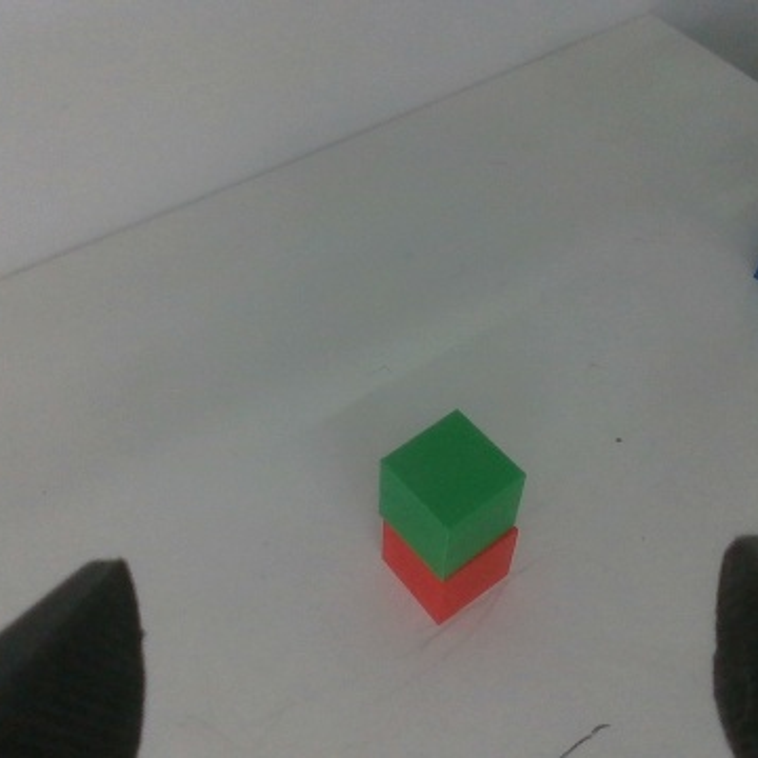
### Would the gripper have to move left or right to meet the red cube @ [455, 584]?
right

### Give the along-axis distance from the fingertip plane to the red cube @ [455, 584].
31.7 centimetres

